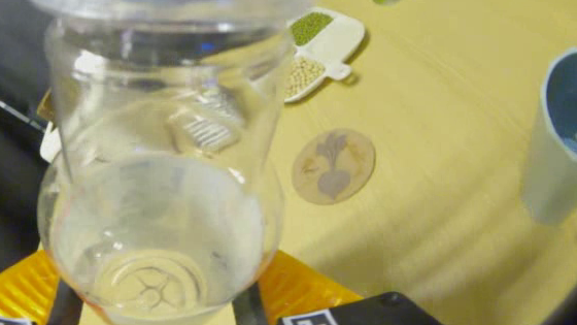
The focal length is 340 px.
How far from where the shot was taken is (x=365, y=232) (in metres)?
0.281

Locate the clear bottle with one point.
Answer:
[168,93]

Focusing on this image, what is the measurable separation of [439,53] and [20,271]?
0.418 meters

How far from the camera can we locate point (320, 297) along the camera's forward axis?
0.106 meters

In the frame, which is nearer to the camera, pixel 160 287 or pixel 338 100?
pixel 160 287

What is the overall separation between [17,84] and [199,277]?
90.3 cm

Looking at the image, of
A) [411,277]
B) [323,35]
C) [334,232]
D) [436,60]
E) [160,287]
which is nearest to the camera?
[160,287]

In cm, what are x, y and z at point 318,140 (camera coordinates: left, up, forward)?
(-3.3, 2.5, 36.7)

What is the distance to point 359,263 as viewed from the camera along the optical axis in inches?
10.49

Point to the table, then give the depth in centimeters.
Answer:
(451,134), 29.1 centimeters

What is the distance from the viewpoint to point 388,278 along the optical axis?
9.69 inches

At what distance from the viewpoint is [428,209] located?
0.265 meters

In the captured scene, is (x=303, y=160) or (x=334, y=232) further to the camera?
(x=303, y=160)

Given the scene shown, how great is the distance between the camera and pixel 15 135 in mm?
625

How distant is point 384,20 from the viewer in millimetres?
428

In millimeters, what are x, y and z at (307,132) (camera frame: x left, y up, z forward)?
(-22, 38, 385)

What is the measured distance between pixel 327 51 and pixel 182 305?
0.405 metres

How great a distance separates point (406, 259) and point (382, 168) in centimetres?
10.1

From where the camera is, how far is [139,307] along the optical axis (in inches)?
3.42
